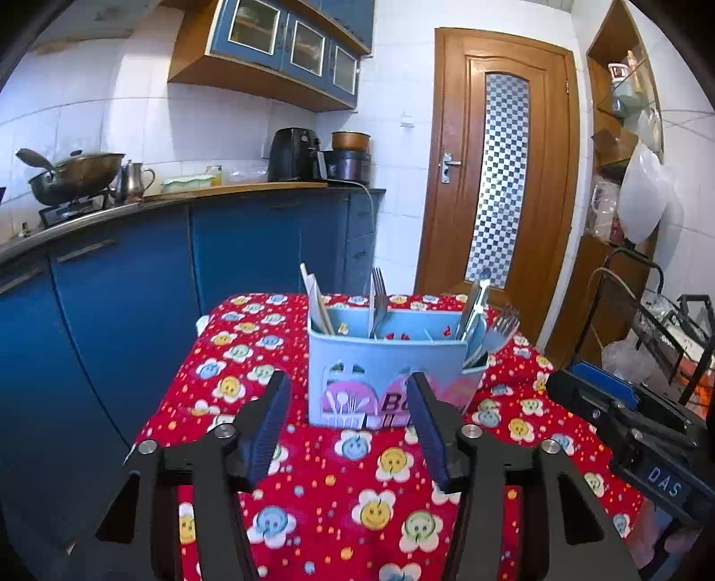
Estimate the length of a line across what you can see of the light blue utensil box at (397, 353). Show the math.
Physical span ≈ 12.5 cm
Endpoints: (397, 309), (397, 426)
Span in pixels = 426 - 309 = 117 px
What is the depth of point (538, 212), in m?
1.197
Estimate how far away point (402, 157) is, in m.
1.445
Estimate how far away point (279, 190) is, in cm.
84.6
